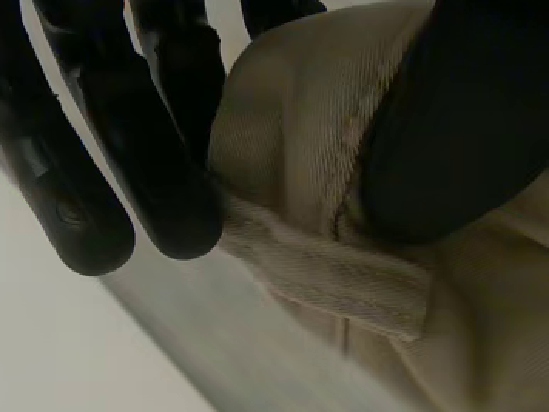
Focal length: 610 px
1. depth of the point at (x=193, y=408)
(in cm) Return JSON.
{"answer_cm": 60.3}
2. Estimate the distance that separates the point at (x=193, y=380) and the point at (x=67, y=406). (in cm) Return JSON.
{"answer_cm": 16.6}
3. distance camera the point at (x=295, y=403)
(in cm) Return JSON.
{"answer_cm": 62.8}
